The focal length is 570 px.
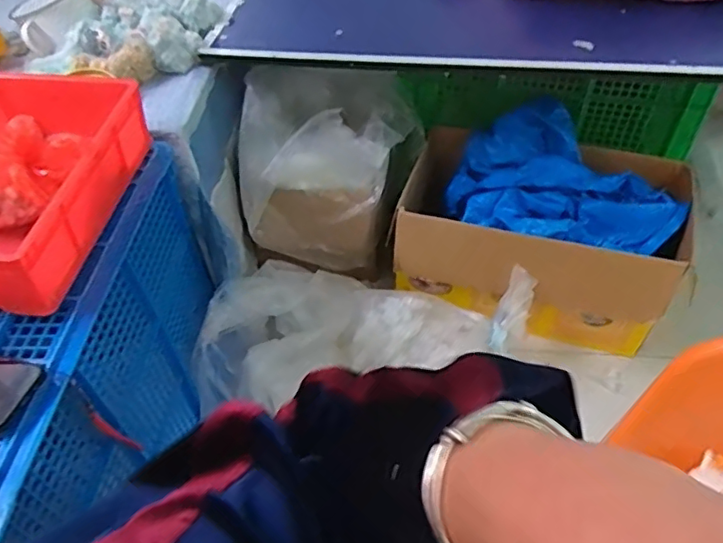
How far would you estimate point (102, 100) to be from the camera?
78.1cm

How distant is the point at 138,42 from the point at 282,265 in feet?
1.504

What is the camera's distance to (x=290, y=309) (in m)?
1.024

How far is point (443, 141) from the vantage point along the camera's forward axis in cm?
134.2

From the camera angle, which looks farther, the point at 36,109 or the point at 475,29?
the point at 475,29

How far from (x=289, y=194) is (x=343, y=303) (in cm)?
22.8

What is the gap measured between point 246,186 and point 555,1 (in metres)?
0.693

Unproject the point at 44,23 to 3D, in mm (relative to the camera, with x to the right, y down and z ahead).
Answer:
(-556, -433, 1009)

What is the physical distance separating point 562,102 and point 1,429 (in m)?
1.112

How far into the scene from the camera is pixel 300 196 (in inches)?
43.24

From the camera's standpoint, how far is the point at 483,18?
1.179m

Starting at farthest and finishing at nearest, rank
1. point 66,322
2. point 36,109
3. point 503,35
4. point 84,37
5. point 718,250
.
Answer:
point 718,250 → point 503,35 → point 84,37 → point 36,109 → point 66,322

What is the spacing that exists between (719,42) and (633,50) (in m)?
0.149

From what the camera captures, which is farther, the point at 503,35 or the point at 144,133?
the point at 503,35

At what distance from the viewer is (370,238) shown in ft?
4.070

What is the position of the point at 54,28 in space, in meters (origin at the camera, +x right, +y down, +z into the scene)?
(-0.540, -0.425, 1.012)

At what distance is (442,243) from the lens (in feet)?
4.111

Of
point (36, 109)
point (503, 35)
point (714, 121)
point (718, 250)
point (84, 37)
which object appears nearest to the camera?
point (36, 109)

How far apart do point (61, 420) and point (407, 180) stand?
0.791 m

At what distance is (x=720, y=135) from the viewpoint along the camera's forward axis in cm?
172.7

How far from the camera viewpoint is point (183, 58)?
1.022 m

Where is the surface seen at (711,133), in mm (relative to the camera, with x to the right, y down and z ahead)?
(1023, -401, 1740)

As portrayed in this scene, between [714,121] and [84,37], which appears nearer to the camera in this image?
[84,37]
